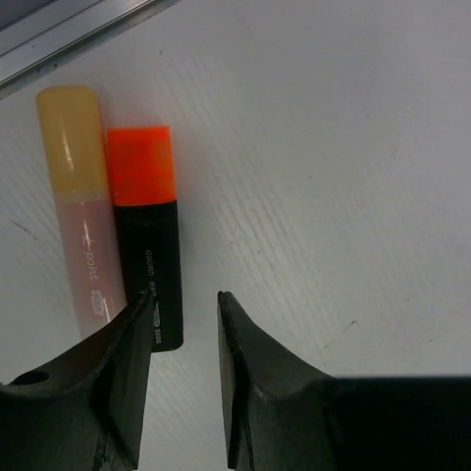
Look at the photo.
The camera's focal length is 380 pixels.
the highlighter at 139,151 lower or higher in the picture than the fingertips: Higher.
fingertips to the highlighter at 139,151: 2.5 in.
